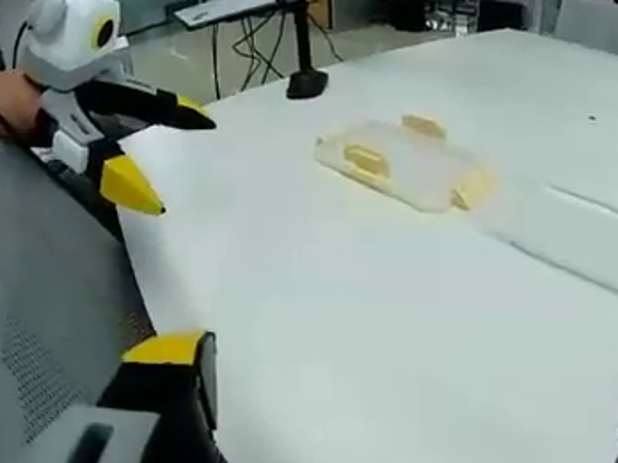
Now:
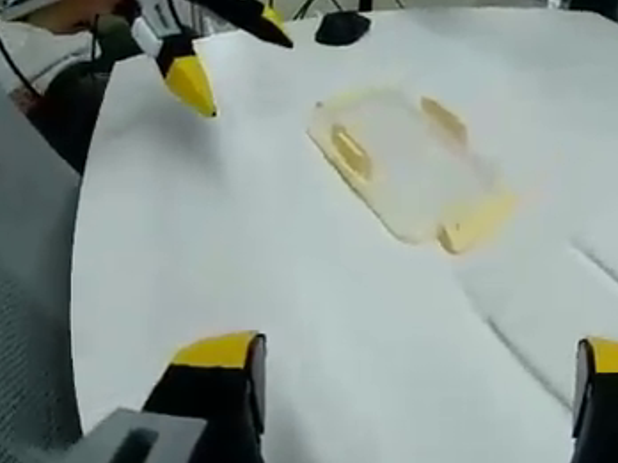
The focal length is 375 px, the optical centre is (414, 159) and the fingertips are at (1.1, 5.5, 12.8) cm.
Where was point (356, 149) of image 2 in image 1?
[373, 157]
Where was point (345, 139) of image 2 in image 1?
[360, 152]
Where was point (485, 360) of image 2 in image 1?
[521, 267]
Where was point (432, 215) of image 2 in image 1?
[445, 189]
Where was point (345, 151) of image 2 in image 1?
[362, 162]
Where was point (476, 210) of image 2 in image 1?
[470, 180]
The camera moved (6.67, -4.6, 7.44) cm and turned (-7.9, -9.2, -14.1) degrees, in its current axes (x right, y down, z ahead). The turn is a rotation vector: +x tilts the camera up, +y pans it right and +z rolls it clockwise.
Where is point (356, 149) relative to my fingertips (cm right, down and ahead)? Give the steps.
Same point in image 1: (373, 157)
Lens distortion: small
Without the rotation = (373, 157) rotated by (7.9, 9.2, 14.1) degrees = (441, 103)
Disparity in x = 441 − 356 = 85 px
Pixels from centre = 441 − 414 = 27 px
Depth = (focal length × move right − pixels from centre × move ahead) / disparity = (375 × 6.67 − 27 × 7.44) / 85 = (2501.25 − 200.88) / 85 = 2300.37 / 85 = 27.1 cm
Right of the camera = (x − centre x) × depth / focal length = (356 − 414) × 27.1 / 375 = -4.2 cm
Down from the camera = (y − centre y) × depth / focal length = (149 − 159) × 27.1 / 375 = -0.7 cm
From the fingertips = (right, down, depth) − fingertips = (-4.2, -0.7, 27.1) − (1.1, 5.5, 12.8) = (-5.3, -6.2, 14.3) cm
Between the fingers? no
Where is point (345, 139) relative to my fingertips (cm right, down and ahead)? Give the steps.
Same point in image 1: (360, 152)
Lens distortion: small
Without the rotation = (360, 152) rotated by (7.9, 9.2, 14.1) degrees = (429, 95)
Disparity in x = 429 − 345 = 84 px
Pixels from centre = 429 − 414 = 15 px
Depth = (focal length × move right − pixels from centre × move ahead) / disparity = (375 × 6.67 − 15 × 7.44) / 84 = (2501.25 − 111.6) / 84 = 2389.65 / 84 = 28.4 cm
Right of the camera = (x − centre x) × depth / focal length = (345 − 414) × 28.4 / 375 = -5.2 cm
Down from the camera = (y − centre y) × depth / focal length = (139 − 159) × 28.4 / 375 = -1.5 cm
From the fingertips = (right, down, depth) − fingertips = (-5.2, -1.5, 28.4) − (1.1, 5.5, 12.8) = (-6.3, -7.0, 15.6) cm
Between the fingers? no
